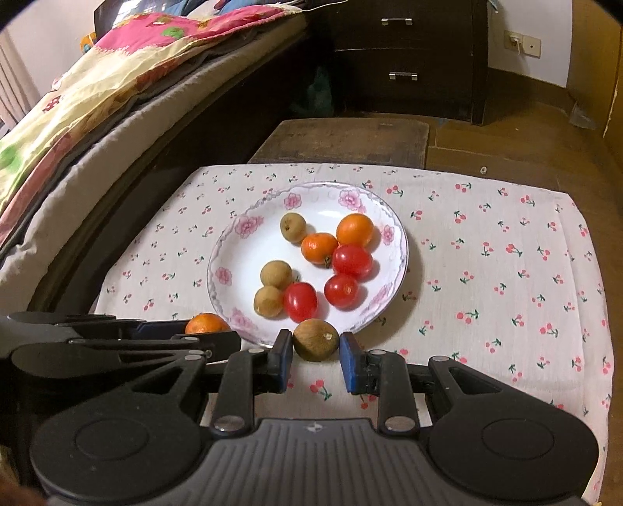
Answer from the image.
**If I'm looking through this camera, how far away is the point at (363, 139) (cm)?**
Estimated at 41.0cm.

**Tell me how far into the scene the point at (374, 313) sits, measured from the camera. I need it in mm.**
Somewhere near 204mm.

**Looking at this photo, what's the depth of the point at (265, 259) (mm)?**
Somewhere near 291mm.

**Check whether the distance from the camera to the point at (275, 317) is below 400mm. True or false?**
true

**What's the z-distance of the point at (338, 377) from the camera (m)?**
Roughly 0.217m.

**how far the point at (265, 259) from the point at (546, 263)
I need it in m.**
Straight line: 0.286m.

